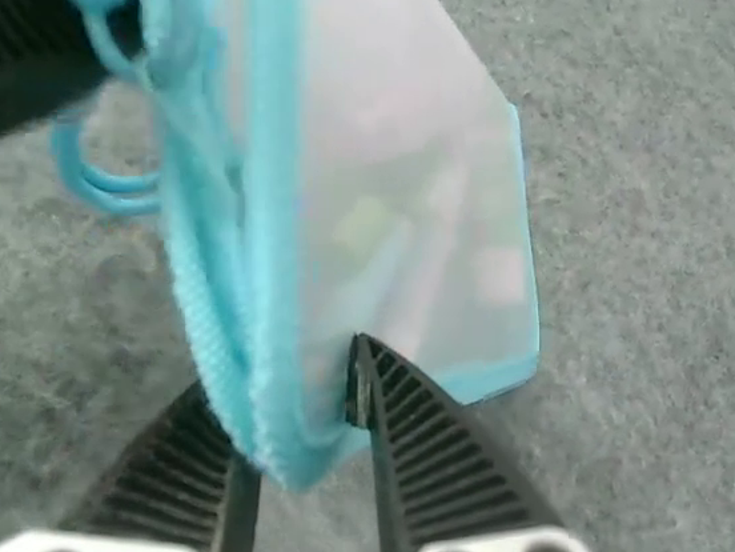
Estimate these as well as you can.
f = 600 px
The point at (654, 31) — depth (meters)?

0.330 m.

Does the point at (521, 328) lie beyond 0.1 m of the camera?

Yes.

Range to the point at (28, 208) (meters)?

0.226 m.

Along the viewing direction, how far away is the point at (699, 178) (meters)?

0.313 m.

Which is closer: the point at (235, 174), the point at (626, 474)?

The point at (235, 174).

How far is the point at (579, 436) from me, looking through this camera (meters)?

0.261 m.

